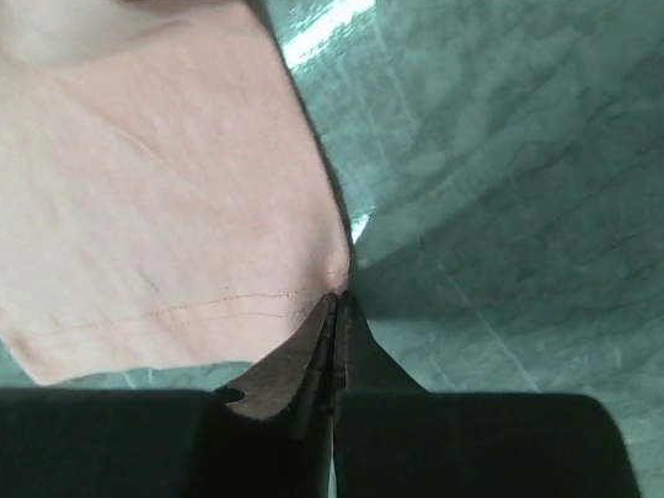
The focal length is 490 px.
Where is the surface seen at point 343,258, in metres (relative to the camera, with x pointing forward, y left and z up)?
(0.143, -0.004, -0.003)

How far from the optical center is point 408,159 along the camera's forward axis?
0.121 metres

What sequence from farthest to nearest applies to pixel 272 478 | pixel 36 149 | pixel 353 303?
pixel 36 149 > pixel 353 303 > pixel 272 478

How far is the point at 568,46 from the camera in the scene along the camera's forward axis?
3.80 inches

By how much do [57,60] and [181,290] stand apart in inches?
3.19

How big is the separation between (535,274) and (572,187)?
2.6 centimetres

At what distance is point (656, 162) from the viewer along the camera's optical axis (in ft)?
0.332

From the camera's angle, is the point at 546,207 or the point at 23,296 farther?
the point at 23,296

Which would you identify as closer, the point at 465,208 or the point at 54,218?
the point at 465,208

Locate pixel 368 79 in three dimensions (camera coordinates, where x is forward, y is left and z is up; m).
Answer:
(0.115, -0.009, 0.040)

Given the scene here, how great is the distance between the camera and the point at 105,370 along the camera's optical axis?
21.9cm

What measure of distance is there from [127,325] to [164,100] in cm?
10.0

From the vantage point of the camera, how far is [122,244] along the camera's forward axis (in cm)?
17.4

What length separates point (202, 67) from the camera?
0.129 metres

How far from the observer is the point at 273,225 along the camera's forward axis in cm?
14.7

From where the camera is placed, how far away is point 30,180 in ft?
0.572

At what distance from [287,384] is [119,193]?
4.31 inches

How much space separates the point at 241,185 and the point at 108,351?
0.114 metres

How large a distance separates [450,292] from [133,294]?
120mm

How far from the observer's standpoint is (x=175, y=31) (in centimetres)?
12.6

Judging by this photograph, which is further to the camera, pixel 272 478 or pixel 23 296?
pixel 23 296

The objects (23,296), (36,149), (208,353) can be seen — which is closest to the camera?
(36,149)

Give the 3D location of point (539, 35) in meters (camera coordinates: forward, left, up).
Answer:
(0.097, -0.043, 0.044)
